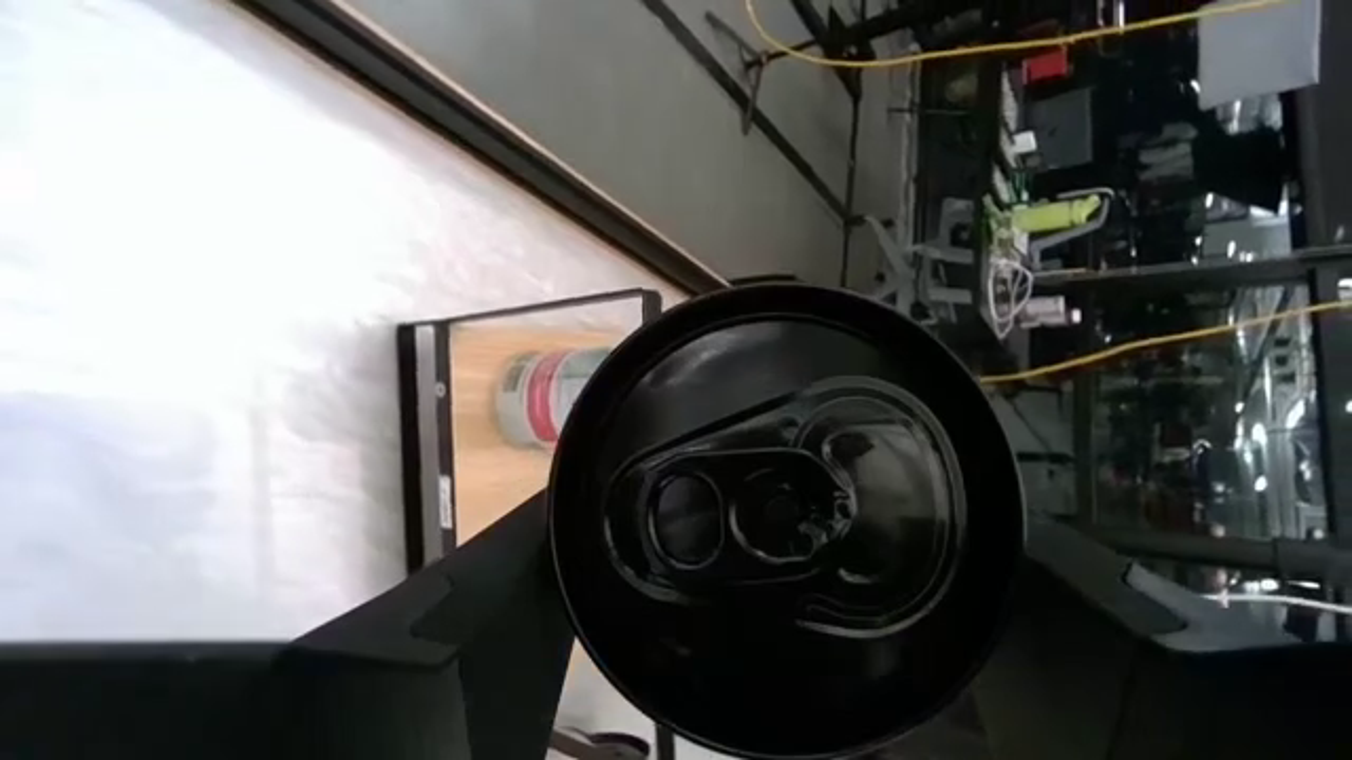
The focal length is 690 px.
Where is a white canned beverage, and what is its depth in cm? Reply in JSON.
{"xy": [546, 376], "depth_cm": 35.4}
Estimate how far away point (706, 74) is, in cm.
216.5
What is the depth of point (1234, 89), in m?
2.70
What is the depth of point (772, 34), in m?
2.51
